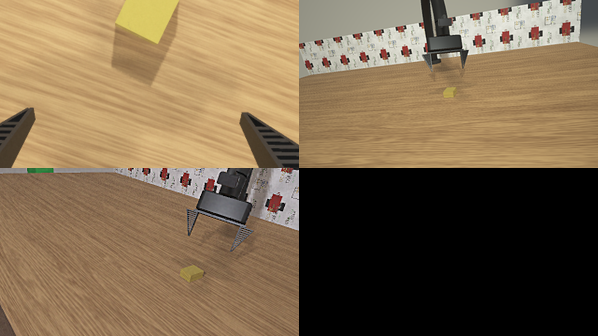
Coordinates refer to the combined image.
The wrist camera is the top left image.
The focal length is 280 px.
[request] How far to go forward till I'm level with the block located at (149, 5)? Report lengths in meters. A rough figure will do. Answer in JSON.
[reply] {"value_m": 0.07}
